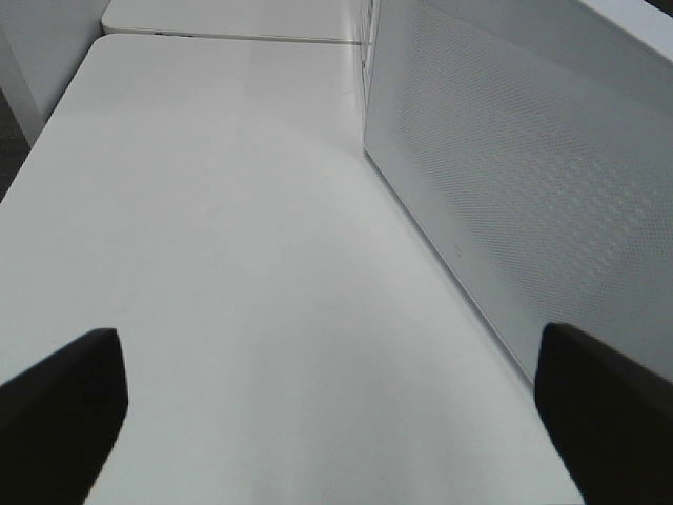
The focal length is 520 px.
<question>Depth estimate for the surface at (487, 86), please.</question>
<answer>338 millimeters</answer>
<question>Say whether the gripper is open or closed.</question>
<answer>The gripper is open, with its two dark fingers wide apart.</answer>
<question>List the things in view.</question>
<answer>There is a white tabletop, a grey perforated panel, another white surface behind, a grey surface at the upper left, and two black gripper fingers.</answer>
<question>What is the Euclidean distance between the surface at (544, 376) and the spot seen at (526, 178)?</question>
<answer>232 millimeters</answer>
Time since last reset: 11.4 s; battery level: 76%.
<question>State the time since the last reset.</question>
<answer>11.4 s</answer>
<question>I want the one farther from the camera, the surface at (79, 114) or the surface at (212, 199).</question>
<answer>the surface at (79, 114)</answer>
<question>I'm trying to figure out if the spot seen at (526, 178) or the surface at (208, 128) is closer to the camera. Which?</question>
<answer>the spot seen at (526, 178)</answer>
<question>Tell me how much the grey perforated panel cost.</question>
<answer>The photo can't show what the panel cost, so I can't tell.</answer>
